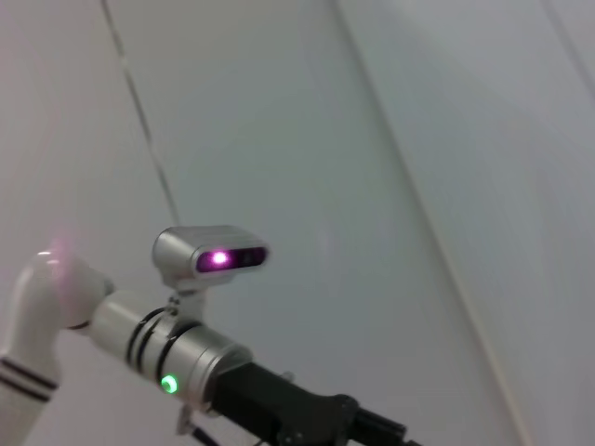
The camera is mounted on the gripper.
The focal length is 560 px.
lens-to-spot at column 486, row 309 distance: 0.780 m
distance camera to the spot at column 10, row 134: 0.806 m
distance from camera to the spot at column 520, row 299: 0.713 m
